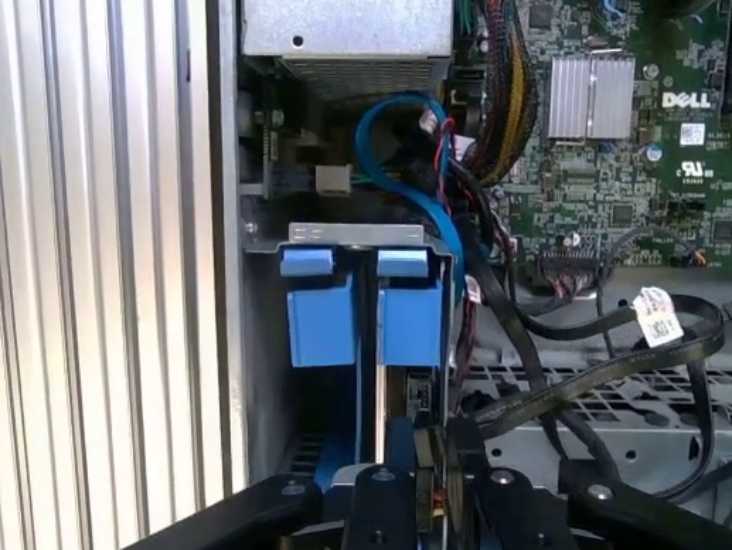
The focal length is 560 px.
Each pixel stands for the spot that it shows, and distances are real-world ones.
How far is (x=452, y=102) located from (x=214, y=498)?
0.29 m

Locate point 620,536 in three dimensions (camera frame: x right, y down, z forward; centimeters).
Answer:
(4.4, 4.5, 9.5)

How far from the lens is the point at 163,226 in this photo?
34.6cm

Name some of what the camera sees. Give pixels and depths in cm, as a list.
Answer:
- green motherboard (668, 92): 29.4 cm
- blue drive carriers (409, 322): 18.5 cm

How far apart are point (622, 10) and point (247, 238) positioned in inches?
9.48

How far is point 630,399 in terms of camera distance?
281 mm

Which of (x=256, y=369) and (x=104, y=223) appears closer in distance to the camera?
(x=256, y=369)

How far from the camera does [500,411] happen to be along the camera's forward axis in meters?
0.20

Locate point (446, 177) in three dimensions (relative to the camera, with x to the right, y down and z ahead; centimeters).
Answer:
(3.4, -4.1, 23.5)

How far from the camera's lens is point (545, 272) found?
311 millimetres

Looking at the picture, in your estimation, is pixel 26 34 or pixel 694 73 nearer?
pixel 694 73

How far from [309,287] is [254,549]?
10.1cm

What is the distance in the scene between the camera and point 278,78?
7.70 inches

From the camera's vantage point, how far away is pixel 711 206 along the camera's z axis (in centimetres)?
30.4

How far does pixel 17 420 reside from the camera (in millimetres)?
374

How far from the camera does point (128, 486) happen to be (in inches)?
14.82

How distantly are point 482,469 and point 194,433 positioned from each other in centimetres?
29.6

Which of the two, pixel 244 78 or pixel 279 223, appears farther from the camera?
pixel 279 223
